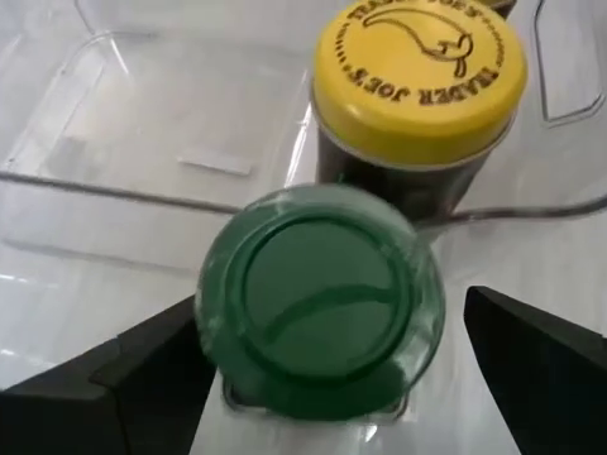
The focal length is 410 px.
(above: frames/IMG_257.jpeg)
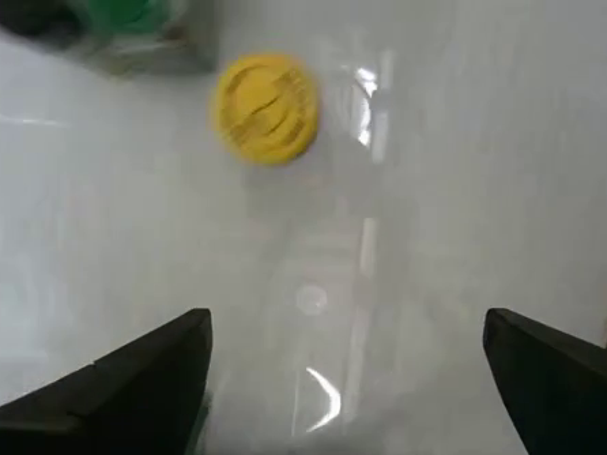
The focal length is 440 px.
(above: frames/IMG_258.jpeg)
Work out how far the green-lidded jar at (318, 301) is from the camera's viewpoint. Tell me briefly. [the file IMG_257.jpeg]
About 72mm.
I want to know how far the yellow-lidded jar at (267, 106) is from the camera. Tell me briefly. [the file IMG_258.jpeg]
I'd say 184mm.
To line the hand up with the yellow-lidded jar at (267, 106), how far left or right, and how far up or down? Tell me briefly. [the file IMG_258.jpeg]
Shift it 28mm to the left and 48mm up.
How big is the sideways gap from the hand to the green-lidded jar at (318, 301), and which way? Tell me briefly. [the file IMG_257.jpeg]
Probably 8mm to the left.
